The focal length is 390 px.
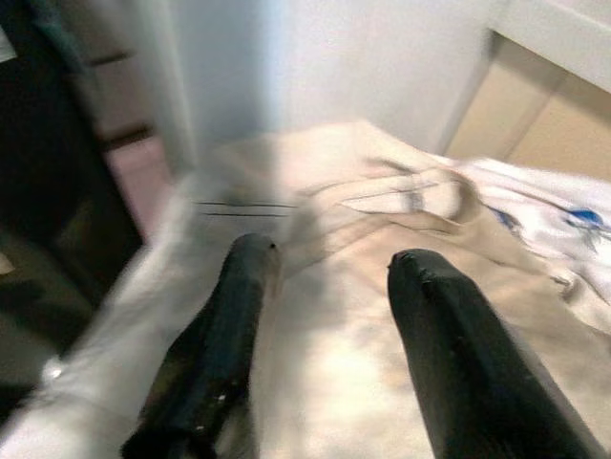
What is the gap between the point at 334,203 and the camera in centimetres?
25.7

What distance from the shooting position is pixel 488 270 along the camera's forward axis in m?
0.245

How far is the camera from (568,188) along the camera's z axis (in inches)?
10.70

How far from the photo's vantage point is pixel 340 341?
0.199m

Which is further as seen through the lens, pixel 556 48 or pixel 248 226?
pixel 556 48

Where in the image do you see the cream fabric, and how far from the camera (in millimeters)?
[345, 363], 192 millimeters

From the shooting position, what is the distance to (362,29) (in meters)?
0.235

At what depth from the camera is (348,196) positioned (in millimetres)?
260

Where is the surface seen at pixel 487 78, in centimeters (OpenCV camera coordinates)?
(16.8, -13.3, 34.6)

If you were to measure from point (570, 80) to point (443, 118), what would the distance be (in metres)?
0.115

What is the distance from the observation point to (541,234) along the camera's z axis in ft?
0.839

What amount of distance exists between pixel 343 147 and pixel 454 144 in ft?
0.620

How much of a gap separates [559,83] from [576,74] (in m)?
0.017

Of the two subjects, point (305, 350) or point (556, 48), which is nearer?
point (305, 350)

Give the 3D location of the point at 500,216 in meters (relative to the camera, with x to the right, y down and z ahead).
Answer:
(0.139, -0.006, 0.269)

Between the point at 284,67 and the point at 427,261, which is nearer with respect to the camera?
the point at 427,261

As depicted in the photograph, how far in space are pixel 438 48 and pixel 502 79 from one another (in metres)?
0.081

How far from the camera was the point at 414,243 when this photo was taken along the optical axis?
0.251 metres
